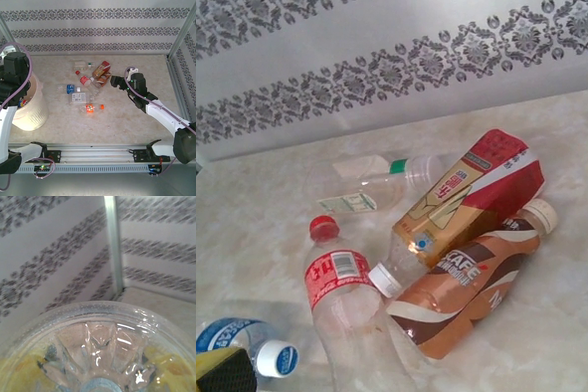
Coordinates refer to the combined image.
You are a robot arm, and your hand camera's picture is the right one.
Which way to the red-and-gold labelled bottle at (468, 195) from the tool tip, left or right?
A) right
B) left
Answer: A)
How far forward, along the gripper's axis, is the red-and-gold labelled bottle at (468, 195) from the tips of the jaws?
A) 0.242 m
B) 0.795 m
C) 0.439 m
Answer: A)
